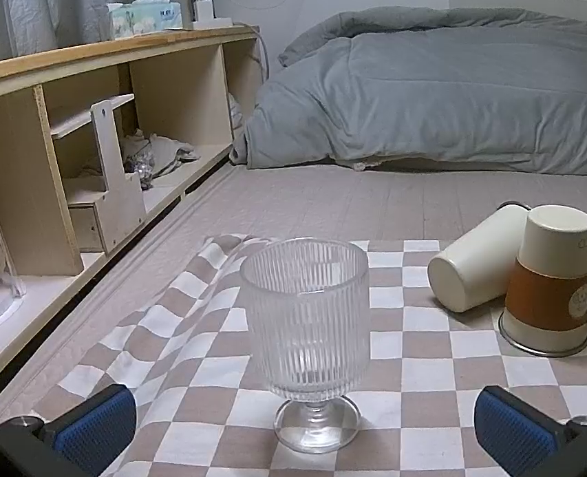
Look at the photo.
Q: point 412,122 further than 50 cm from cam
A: yes
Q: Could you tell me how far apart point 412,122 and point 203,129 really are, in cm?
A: 50.9 cm
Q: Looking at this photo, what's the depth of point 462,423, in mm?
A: 318 mm
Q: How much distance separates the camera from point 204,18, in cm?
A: 126.0 cm
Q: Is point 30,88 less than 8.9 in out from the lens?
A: no
